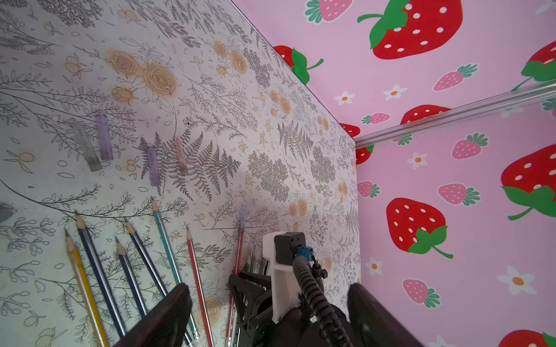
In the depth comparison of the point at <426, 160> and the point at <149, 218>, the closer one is the point at <149, 218>.
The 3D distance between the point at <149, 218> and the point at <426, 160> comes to 82.5 cm.
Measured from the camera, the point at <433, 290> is 57.9 cm away.
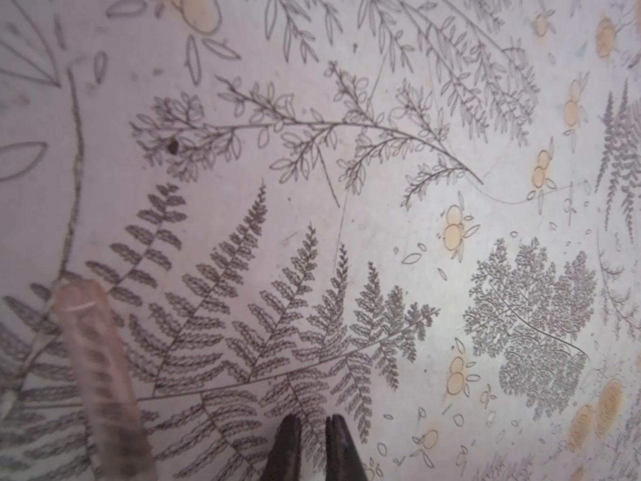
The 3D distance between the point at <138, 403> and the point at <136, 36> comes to 7.6 cm.
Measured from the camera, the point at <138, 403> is 7.1 cm away.
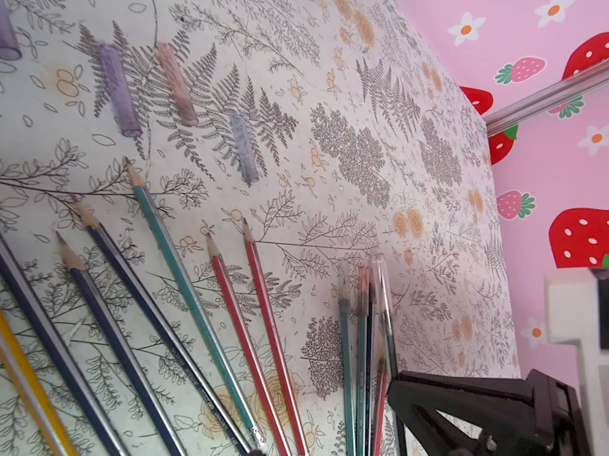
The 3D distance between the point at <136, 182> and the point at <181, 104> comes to 6.3 cm.
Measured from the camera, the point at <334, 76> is 37.7 cm away.
